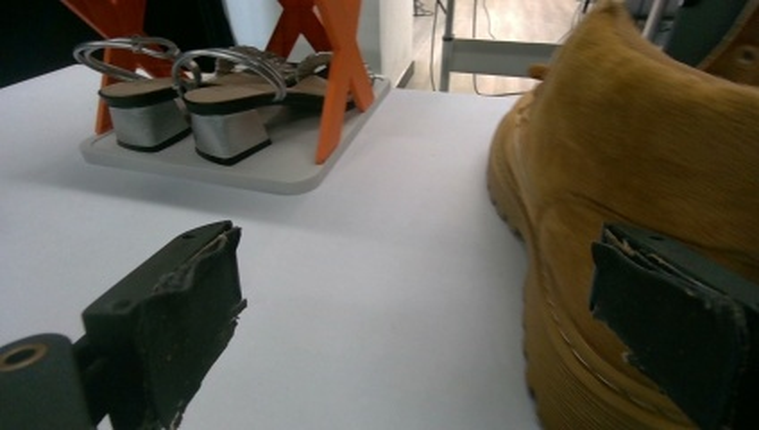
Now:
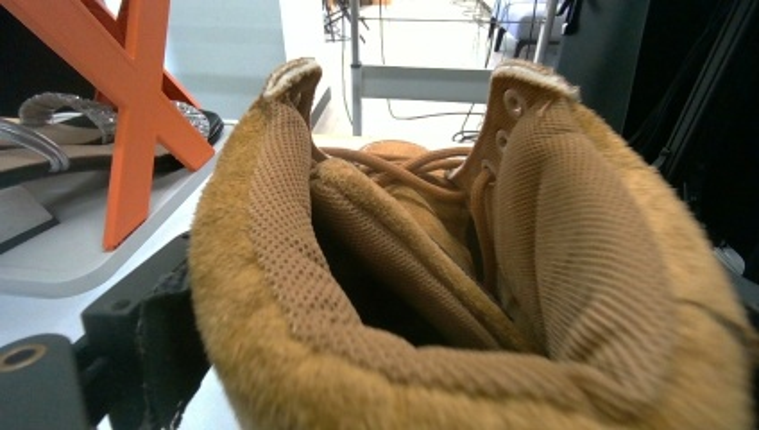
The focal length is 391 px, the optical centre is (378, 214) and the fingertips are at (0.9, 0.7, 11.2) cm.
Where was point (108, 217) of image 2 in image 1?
[320, 138]
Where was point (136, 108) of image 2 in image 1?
[345, 50]
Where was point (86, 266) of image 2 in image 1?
[304, 173]
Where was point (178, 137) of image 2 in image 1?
[359, 81]
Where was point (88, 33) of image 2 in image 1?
out of view
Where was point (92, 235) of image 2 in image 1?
[300, 153]
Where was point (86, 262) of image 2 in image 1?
[303, 171]
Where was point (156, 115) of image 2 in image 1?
[352, 59]
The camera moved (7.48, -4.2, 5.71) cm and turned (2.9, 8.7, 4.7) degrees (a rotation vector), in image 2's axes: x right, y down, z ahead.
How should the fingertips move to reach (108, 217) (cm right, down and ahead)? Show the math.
Match in image 1: (320, 138)
Lens distortion: small
With the camera's turn undone = (320, 138) rotated by (-2.9, -8.7, -4.7) degrees = (253, 164)
Disparity in x = 253 − 108 = 145 px
Pixels from centre = 253 − 378 = -125 px
Depth = (focal length × move right − pixels from centre × move ahead) / disparity = (391 × 7.48 − (-125) × 5.71) / 145 = (2924.68 − (-713.75)) / 145 = 3638.43 / 145 = 25.1 cm
Right of the camera ≈ -17.6 cm
Down from the camera ≈ 0.2 cm
From the fingertips = (right, down, depth) − fingertips = (-17.6, 0.2, 25.1) − (0.9, 0.7, 11.2) = (-18.5, -0.5, 13.9) cm
If I closed now, would that point be between the fingertips? no
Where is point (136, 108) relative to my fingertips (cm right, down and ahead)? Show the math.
Match in image 1: (345, 50)
Lens distortion: small
With the camera's turn undone = (345, 50) rotated by (-2.9, -8.7, -4.7) degrees = (272, 74)
Disparity in x = 272 − 136 = 136 px
Pixels from centre = 272 − 378 = -106 px
Depth = (focal length × move right − pixels from centre × move ahead) / disparity = (391 × 7.48 − (-106) × 5.71) / 136 = (2924.68 − (-605.26)) / 136 = 3529.94 / 136 = 26.0 cm
Right of the camera ≈ -16.3 cm
Down from the camera ≈ -7.1 cm
From the fingertips = (right, down, depth) − fingertips = (-16.3, -7.1, 26.0) − (0.9, 0.7, 11.2) = (-17.2, -7.8, 14.8) cm
If I closed now, would that point be between the fingertips? no
